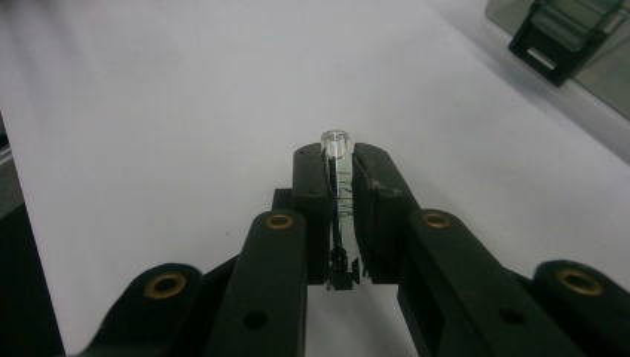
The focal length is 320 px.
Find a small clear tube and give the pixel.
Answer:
(336, 142)

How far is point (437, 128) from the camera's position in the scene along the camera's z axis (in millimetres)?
131

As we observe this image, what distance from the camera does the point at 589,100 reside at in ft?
0.420

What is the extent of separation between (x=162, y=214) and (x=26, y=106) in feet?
0.354

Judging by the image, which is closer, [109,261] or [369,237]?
[369,237]

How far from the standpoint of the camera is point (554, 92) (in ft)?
0.431

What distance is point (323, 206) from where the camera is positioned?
0.260 ft

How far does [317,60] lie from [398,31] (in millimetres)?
42

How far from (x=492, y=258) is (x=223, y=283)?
0.177 feet

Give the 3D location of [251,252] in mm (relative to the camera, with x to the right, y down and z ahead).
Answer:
(-12, 15, 64)

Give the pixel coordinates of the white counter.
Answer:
[186, 112]

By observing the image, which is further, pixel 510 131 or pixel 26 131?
pixel 26 131

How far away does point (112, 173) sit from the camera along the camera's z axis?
5.62 inches

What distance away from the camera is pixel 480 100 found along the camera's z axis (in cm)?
13.4

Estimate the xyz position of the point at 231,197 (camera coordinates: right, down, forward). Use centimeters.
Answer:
(-3.4, 0.8, 13.0)

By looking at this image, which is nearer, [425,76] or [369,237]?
[369,237]

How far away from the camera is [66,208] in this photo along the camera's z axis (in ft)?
0.454

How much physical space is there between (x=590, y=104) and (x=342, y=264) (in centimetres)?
12.0

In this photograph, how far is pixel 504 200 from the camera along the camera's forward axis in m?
0.116
